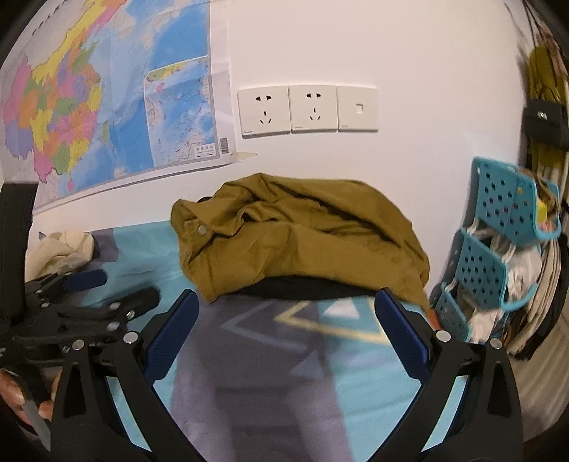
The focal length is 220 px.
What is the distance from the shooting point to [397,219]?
324mm

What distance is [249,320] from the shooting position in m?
0.247

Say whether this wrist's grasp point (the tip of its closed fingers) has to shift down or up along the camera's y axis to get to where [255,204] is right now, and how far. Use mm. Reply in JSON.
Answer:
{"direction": "up", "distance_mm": 76}

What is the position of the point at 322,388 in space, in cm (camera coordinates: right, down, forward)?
(3.3, 14.3, 16.1)

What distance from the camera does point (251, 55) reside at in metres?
0.279

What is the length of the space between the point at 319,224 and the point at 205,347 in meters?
0.224

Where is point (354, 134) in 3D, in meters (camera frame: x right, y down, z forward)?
(0.123, -0.177, 0.360)

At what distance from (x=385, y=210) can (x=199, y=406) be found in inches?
14.06

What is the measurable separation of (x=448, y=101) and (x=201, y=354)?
652 millimetres

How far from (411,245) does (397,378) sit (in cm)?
22.9

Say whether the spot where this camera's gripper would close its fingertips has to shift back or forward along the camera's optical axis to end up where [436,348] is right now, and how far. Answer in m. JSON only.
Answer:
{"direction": "back", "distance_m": 0.070}

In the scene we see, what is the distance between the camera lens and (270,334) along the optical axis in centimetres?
22.6

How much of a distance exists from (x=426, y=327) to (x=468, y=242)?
63.0 cm

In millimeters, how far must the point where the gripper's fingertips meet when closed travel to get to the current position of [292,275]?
144

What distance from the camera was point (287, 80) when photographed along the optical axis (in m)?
0.306

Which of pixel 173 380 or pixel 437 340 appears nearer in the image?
pixel 437 340

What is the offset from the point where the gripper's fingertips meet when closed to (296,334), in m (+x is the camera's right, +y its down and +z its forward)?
(0.010, 0.075, 0.091)

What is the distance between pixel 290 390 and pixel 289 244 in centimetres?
17.6

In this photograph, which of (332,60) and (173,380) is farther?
(332,60)

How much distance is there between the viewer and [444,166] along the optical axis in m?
0.403

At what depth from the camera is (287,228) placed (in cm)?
28.6

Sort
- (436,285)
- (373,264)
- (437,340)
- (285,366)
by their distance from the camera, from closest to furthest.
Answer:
(437,340), (285,366), (373,264), (436,285)

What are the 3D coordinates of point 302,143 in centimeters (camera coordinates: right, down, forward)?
(2.8, -15.4, 36.1)

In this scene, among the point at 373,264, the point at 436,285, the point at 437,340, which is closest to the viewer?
the point at 437,340

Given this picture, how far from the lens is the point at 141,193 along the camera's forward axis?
1.225 ft

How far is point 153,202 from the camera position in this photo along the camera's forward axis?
38.4cm

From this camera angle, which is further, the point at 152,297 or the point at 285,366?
the point at 285,366
